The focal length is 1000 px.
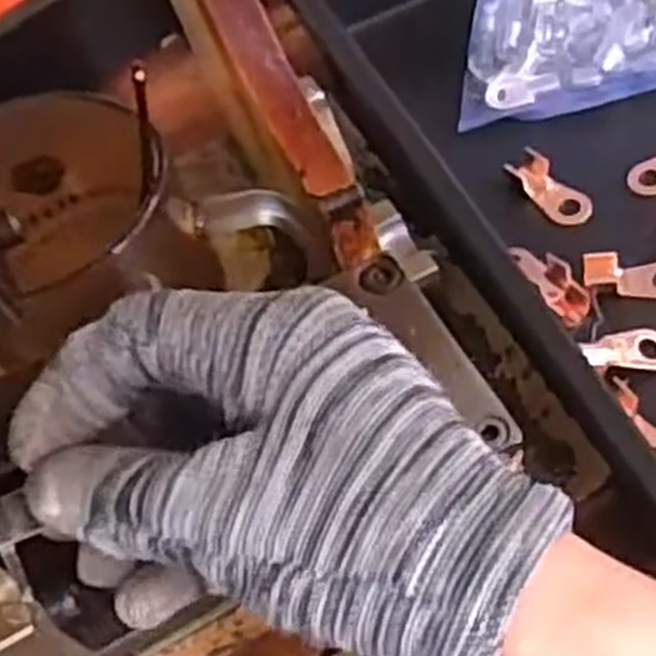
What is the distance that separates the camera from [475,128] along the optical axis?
18.10 inches

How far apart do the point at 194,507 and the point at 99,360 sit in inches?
1.86

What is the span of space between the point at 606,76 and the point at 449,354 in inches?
8.08

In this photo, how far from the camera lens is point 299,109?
1.095 ft

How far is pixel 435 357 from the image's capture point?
302 millimetres

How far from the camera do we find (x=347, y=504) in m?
0.195

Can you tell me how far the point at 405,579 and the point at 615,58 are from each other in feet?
1.082

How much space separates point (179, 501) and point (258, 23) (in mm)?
181

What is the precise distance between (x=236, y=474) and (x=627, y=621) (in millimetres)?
83

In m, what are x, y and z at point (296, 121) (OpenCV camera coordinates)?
(-0.009, -0.067, 0.333)

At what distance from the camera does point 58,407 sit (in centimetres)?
23.9

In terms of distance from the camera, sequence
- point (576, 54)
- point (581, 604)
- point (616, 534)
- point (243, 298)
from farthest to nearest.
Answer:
point (576, 54), point (616, 534), point (243, 298), point (581, 604)

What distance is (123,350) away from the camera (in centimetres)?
23.6

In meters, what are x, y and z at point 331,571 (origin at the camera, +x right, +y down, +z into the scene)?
(0.001, 0.047, 0.194)

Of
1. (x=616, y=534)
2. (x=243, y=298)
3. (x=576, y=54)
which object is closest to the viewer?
(x=243, y=298)

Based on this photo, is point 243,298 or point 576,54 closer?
point 243,298

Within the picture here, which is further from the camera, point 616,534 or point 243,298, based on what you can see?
point 616,534

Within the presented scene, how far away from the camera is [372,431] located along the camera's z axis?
0.201 metres

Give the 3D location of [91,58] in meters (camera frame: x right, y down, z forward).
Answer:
(-0.112, -0.133, 0.528)

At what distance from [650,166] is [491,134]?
0.259 feet

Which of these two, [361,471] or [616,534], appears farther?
[616,534]

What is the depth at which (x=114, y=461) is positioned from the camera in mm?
226

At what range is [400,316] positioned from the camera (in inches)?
12.33
